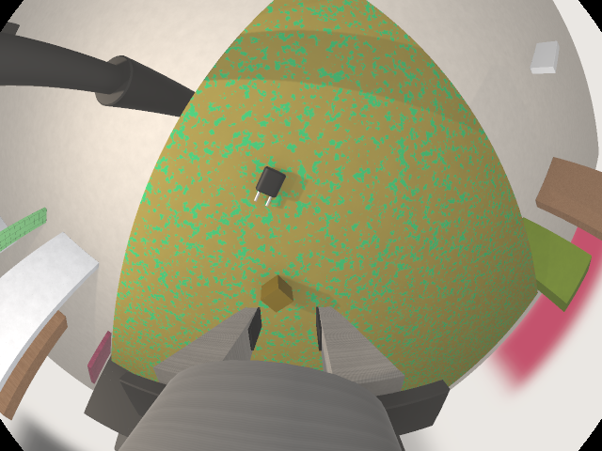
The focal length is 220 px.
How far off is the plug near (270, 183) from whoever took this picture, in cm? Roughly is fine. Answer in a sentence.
The distance between the lens and the plug near (270, 183) is 32cm.
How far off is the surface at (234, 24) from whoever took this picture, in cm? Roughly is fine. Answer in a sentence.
The distance between the lens and the surface at (234, 24) is 68cm.
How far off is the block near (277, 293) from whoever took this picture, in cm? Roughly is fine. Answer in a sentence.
The distance between the lens and the block near (277, 293) is 36cm.
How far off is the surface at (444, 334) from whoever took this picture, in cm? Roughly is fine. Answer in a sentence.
The distance between the lens and the surface at (444, 334) is 57cm.
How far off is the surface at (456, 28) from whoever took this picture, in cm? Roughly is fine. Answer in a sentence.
The distance between the lens and the surface at (456, 28) is 72cm.
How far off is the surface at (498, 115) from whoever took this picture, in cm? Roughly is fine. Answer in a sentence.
The distance between the lens and the surface at (498, 115) is 94cm.
